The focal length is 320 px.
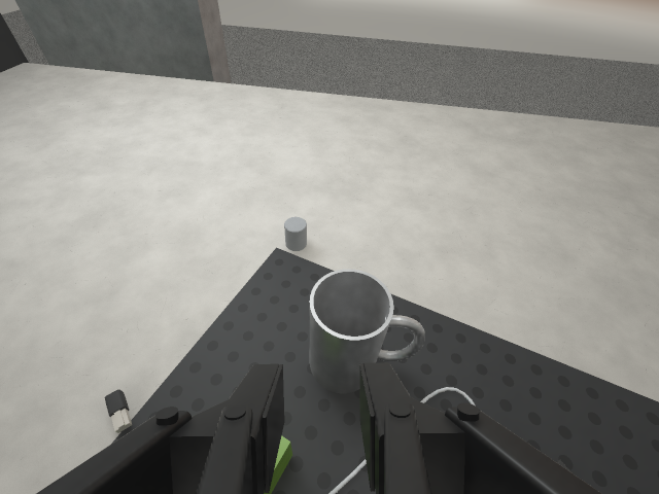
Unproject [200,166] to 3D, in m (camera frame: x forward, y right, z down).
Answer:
(0.580, -0.231, -0.144)

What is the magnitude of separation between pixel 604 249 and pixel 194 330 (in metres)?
0.578

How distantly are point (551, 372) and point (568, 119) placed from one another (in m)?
0.711

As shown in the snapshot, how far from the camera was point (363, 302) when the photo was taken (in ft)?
1.019

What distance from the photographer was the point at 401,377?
13.17 inches

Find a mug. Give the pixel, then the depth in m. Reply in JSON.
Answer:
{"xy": [353, 315], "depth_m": 0.334}

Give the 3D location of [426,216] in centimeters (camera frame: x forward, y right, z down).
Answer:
(51.3, 15.4, -4.8)

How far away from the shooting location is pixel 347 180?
1.871 ft

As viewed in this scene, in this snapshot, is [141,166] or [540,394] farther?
[141,166]

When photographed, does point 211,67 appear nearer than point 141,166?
No

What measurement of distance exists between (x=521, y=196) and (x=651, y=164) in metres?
0.343

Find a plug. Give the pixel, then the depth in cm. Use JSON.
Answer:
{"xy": [118, 410], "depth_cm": 29.0}

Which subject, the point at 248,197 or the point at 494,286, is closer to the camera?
the point at 494,286

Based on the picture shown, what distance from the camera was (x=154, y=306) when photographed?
0.380 m

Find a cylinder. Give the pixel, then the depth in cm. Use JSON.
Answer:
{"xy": [296, 234], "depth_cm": 42.4}

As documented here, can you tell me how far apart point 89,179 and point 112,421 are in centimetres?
42.1

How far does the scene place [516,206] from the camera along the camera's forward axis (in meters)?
0.542

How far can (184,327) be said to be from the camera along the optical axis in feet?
1.190

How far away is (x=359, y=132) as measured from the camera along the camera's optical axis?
0.694 metres

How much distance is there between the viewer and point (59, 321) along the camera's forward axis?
0.361m
